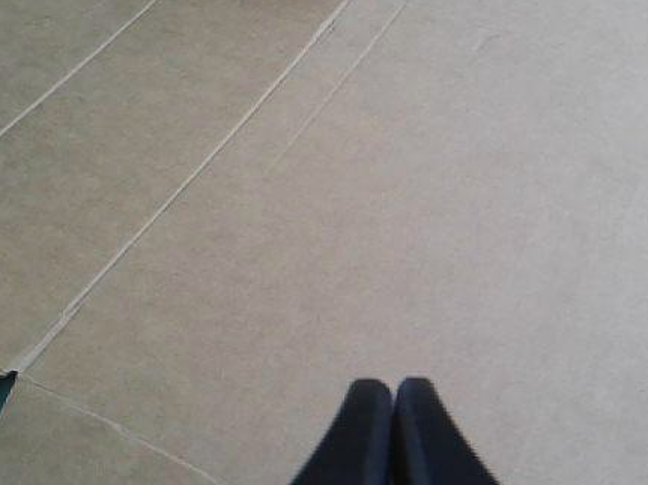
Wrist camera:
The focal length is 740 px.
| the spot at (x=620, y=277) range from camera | 304 mm |
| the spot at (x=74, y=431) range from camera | 279 mm |
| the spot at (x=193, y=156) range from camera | 359 mm |
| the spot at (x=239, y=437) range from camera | 274 mm |
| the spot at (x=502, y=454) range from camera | 263 mm |
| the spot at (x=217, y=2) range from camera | 429 mm |
